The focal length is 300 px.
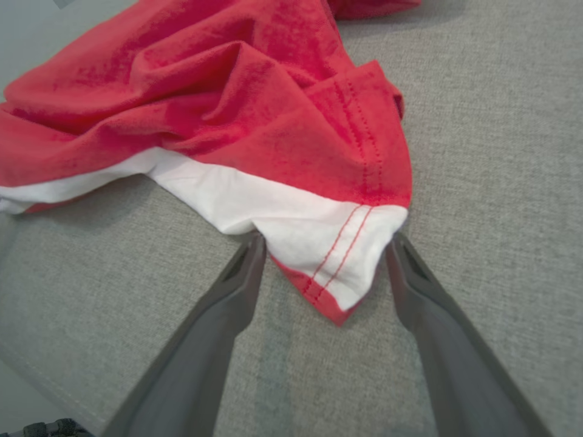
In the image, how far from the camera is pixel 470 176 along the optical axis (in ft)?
0.377

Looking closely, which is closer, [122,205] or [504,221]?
[504,221]

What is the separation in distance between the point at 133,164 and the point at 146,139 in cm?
1.4

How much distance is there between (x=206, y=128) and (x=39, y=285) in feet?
0.414

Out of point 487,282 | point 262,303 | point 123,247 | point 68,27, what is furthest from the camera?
point 68,27

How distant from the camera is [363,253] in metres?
0.093

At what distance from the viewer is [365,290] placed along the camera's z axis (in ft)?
0.307

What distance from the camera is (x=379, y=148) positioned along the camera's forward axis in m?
0.101

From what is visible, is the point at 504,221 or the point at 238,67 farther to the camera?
the point at 238,67

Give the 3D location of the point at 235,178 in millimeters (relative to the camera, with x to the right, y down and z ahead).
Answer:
(-24, -17, 131)

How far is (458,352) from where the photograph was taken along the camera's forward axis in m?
0.061

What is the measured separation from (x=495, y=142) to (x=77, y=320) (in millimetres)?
209

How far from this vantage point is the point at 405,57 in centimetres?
15.6

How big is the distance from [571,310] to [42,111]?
0.250m

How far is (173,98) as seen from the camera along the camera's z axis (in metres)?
0.143

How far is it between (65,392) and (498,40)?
0.895 feet

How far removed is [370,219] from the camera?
9.8 cm

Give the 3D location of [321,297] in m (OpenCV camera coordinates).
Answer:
(0.010, 0.027, 0.103)

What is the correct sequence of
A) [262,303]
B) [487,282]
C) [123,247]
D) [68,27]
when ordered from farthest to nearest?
[68,27] → [123,247] → [262,303] → [487,282]

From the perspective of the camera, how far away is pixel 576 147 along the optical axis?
10.8 cm

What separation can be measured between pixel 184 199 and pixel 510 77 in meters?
0.165

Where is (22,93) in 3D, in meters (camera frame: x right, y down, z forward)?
(-0.151, -0.070, 0.172)

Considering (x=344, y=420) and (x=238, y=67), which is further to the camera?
(x=238, y=67)
